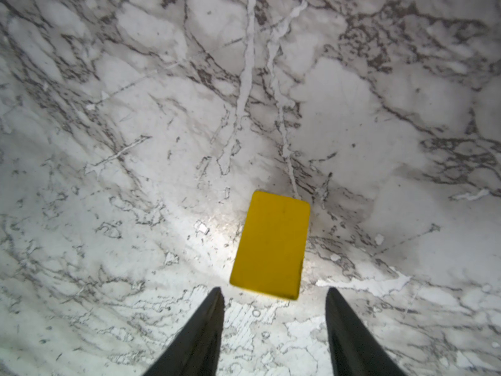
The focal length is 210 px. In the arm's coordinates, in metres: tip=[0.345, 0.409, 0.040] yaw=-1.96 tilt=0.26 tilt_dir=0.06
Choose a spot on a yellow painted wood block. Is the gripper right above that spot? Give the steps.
Yellow painted wood block: pixel (272, 243)
Spot straight below the gripper: (278, 268)
Gap right in the image ≈ -0.001 m
Gap up in the image ≈ 0.024 m
Image right, in the arm's axes = (cos(yaw), sin(yaw)) = (cos(-1.96), sin(-1.96)) = (-0.379, -0.925)
Image up, in the arm's axes = (-sin(yaw), cos(yaw)) = (0.925, -0.379)
Move = gap right × image right + gap up × image up = -0.001 × (-0.379, -0.925) + 0.024 × (0.925, -0.379) = (0.023, -0.008) m
Goal = tip + move = (0.345, 0.409) + (0.023, -0.008) = (0.368, 0.401) m
Distance to move = √(0.023² + (-0.008)²) = 0.024 m
Lined up (within 0.02 m)? 0.024 ≥ 0.02, so no
